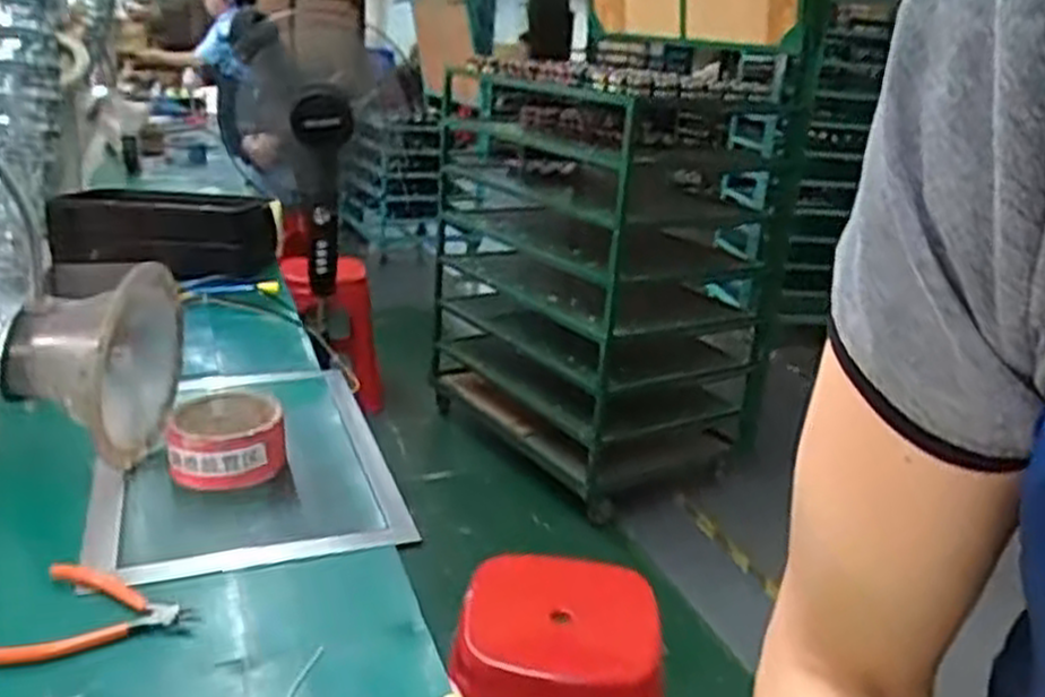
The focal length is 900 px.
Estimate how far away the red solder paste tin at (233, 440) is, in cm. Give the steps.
Edges: (165, 440), (286, 440)
True span ≈ 13.3 cm
Span in pixels = 286 − 165 = 121 px
Distance = focal length × true span / span in pixels = 900 × 13.3 / 121 = 98.9 cm
